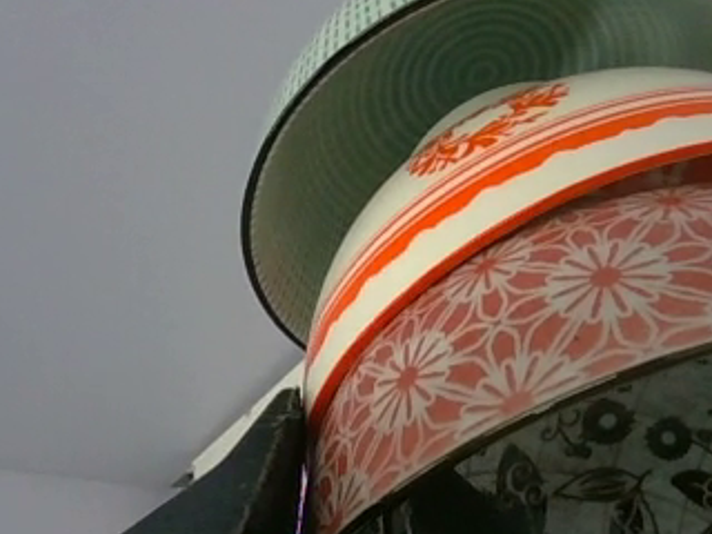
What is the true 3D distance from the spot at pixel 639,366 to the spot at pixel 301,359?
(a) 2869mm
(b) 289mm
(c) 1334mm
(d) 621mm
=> d
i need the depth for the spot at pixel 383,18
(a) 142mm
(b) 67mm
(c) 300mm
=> a
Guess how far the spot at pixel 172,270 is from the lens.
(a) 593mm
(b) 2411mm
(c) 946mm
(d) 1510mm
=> a
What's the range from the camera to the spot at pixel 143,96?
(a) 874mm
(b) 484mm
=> b
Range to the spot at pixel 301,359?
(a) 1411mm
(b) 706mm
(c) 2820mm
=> b
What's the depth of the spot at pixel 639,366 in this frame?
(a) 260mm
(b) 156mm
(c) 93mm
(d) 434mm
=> c
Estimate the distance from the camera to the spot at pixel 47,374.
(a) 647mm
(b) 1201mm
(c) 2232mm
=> a
